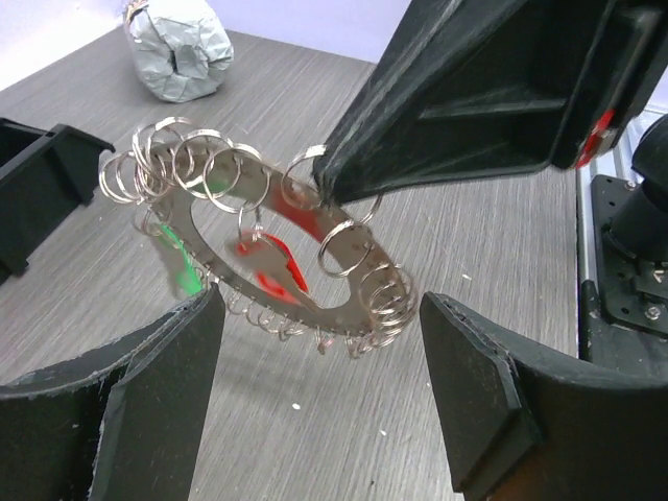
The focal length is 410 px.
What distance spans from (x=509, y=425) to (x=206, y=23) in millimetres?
526

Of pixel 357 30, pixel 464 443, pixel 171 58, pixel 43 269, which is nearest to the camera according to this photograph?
pixel 464 443

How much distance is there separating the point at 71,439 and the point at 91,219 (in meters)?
0.372

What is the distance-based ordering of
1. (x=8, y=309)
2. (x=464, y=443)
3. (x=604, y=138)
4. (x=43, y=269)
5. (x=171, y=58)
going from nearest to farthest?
1. (x=464, y=443)
2. (x=604, y=138)
3. (x=8, y=309)
4. (x=43, y=269)
5. (x=171, y=58)

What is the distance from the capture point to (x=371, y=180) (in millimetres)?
129

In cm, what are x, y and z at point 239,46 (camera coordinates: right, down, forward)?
(-14.7, -31.8, 62.6)

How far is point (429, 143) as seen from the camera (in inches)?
5.14

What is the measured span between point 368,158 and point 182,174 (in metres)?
0.065

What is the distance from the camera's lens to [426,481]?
257mm

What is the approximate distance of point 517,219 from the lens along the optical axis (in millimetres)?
415

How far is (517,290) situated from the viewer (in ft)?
1.171

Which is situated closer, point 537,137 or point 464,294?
point 537,137

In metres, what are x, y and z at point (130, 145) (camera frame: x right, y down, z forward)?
(-0.228, -0.120, 0.455)

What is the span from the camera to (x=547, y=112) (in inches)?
5.21

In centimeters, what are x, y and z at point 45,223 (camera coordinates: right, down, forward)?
(-25.5, -2.5, 35.7)

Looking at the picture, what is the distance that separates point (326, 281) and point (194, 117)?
11.37 inches

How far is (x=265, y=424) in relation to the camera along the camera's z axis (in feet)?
0.895

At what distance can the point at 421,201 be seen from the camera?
1.384 ft

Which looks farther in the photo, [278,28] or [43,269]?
[278,28]

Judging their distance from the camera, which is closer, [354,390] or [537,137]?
[537,137]

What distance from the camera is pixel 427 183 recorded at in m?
0.137

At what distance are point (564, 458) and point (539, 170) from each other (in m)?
0.108

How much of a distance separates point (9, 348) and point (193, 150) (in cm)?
26.9
